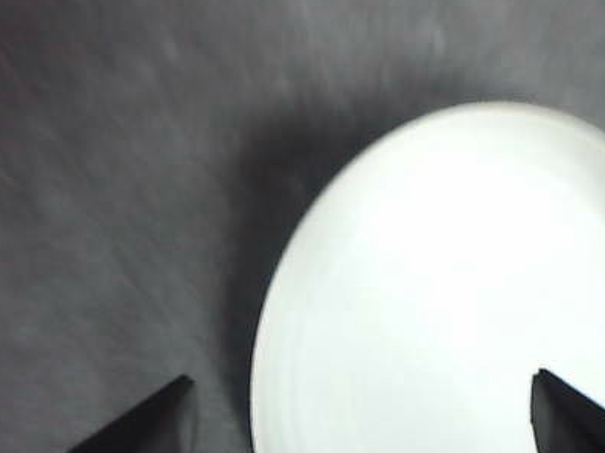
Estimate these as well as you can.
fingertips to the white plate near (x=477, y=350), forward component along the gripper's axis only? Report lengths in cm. In the pointing direction, the distance still to close between the jaws and the white plate near (x=477, y=350) is 14.5 cm.
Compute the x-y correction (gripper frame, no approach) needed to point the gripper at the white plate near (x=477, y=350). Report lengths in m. The alignment correction needed for the white plate near (x=477, y=350) in the gripper frame is 0.045 m right and 0.077 m down.
